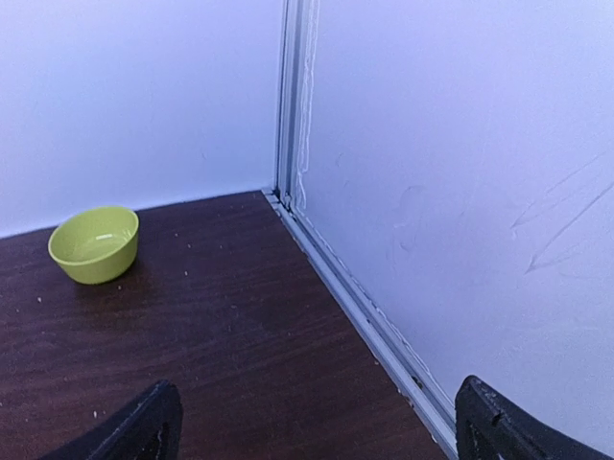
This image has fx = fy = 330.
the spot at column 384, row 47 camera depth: 0.294 meters
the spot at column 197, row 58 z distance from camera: 0.398 meters
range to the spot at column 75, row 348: 0.238 meters
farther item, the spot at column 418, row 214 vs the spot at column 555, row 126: The spot at column 418, row 214
